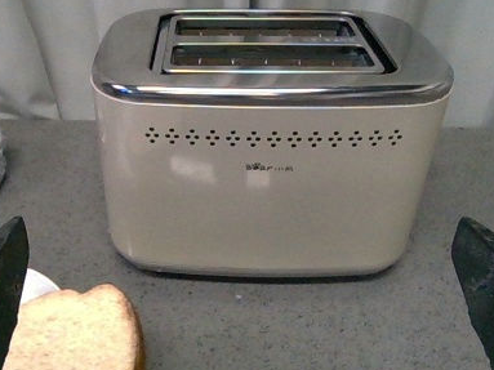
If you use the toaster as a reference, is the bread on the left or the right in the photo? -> left
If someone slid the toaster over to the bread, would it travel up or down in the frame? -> down
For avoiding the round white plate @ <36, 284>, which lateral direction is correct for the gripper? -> right
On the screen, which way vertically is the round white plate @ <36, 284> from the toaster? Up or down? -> down
